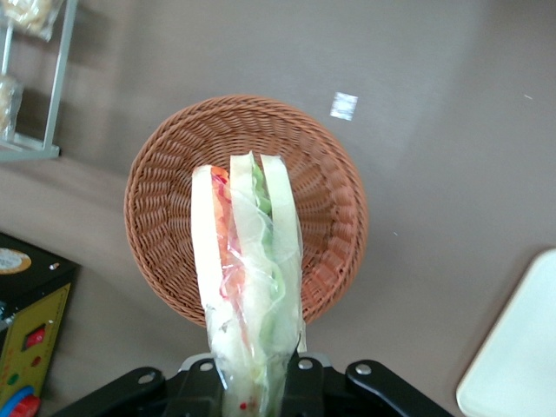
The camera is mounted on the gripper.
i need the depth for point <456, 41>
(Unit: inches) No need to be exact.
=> 15 in
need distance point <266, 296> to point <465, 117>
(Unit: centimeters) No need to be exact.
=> 39 cm
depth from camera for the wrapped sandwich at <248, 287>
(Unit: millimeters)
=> 137 mm
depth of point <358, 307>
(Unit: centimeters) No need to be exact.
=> 47 cm
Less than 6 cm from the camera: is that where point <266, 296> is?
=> no
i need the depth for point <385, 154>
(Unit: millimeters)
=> 424 mm
